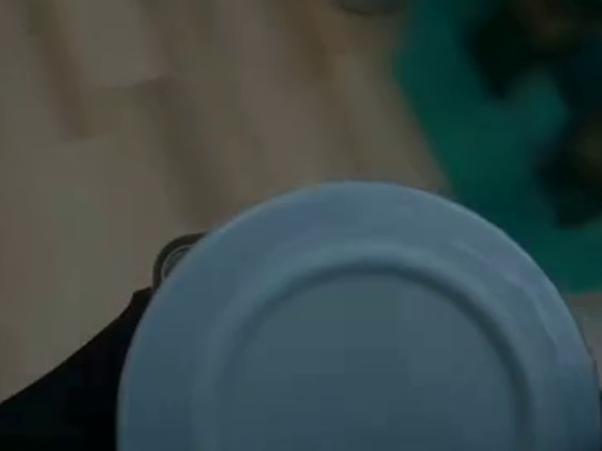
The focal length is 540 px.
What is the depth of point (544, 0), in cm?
27.1
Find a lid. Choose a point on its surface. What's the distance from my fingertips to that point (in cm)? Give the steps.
Where the fingertips would meet: pixel (294, 315), depth ≈ 10.9 cm
Lid: pixel (359, 380), depth ≈ 5.8 cm
Ahead = object depth − fingertip depth = 5.8 − 10.9 = -5.1 cm
Right of the fingertips ≈ 0.2 cm
Down from the fingertips ≈ -0.2 cm
Straight-line distance = √(ahead² + right² + down²) = √((-5.1)² + 0.2² + (-0.2)²) = 5.1 cm
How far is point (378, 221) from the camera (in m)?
0.061
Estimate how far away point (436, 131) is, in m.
0.331
